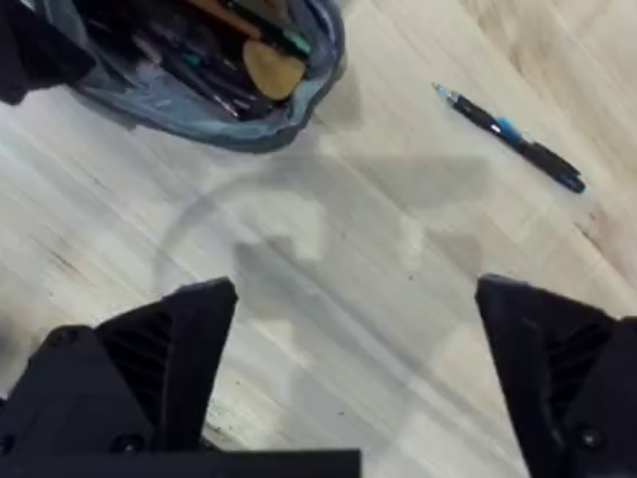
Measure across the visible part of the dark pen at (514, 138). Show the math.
Physical span ~ 14.2 cm
Endpoints: (439, 85), (585, 188)
Span in the image = sqrt((585 - 439)**2 + (188 - 85)**2) = 179 px
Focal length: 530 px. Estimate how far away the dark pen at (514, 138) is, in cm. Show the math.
Distance from the camera = focal length * physical span / span in the image = 530 * 14.2 / 179 = 42.0 cm
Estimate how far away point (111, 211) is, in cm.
38.7
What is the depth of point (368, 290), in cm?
42.6
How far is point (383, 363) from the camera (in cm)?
44.1
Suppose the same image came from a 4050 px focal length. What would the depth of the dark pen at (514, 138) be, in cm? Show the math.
Distance from the camera = focal length * physical span / span in the image = 4050 * 14.2 / 179 = 321.3 cm
